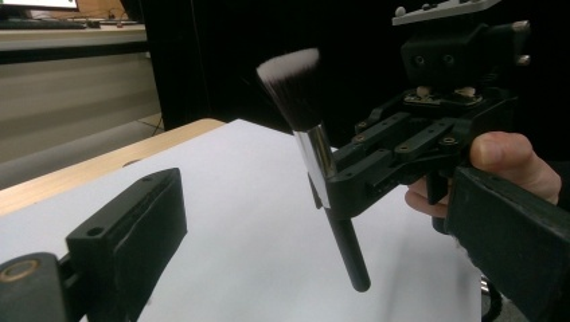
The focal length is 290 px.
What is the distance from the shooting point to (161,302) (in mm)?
260

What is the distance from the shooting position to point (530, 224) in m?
0.064

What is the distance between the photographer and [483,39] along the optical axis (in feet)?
0.548

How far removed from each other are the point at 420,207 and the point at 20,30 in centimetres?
164.9

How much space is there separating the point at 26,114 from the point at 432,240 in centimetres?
160.1

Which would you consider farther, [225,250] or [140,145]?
[140,145]

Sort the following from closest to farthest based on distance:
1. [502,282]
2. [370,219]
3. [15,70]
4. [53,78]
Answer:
[502,282]
[370,219]
[15,70]
[53,78]

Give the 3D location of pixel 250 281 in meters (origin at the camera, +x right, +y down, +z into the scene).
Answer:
(-0.034, 0.119, 0.288)

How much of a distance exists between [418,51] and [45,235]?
40.5 cm

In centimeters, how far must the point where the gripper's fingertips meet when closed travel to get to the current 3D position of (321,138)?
2.8

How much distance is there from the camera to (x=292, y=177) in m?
0.464

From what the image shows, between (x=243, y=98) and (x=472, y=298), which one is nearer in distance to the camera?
(x=472, y=298)

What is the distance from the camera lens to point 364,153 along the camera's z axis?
0.173m

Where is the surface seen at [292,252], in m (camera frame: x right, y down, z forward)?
(0.008, 0.103, 0.325)

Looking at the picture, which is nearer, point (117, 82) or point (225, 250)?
point (225, 250)

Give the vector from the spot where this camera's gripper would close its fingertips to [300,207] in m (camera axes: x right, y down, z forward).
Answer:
(0.011, 0.055, 0.285)

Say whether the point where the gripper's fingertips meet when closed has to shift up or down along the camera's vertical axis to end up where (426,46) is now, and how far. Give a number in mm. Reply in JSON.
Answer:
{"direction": "up", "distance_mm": 79}

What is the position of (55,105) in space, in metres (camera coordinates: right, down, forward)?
(-1.059, -0.258, 1.333)

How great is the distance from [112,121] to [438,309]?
1756 mm

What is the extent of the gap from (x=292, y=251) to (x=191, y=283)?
11.0 centimetres

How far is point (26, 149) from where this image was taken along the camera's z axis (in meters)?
1.282

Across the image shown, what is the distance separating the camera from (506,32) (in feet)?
0.534

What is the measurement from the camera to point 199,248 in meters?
0.319

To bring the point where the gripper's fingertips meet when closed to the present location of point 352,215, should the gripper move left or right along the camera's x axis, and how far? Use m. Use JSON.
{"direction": "right", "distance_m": 0.024}

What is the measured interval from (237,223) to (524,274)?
0.321m

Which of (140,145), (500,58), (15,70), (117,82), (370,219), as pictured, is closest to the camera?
(500,58)

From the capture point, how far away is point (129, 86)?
5.341 feet
